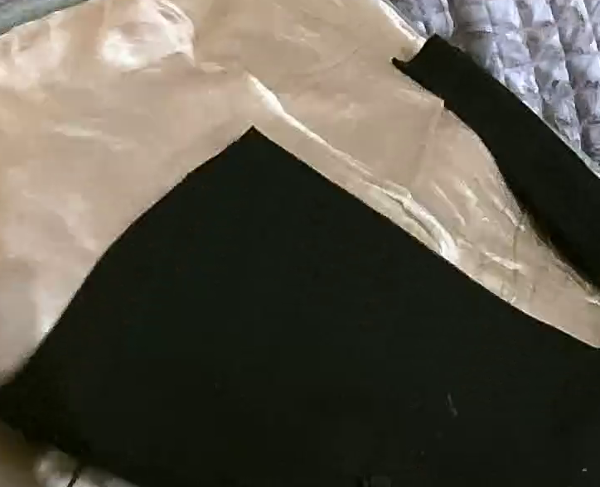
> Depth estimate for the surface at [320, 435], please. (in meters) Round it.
Close to 0.12 m.
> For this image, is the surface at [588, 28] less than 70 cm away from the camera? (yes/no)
yes
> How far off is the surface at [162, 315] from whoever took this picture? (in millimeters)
Approximately 123 mm.
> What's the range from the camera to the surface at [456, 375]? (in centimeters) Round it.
15 cm.
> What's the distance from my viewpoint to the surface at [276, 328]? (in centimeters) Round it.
About 13 cm.
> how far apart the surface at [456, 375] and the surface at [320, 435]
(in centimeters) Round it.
I'd say 6 cm.
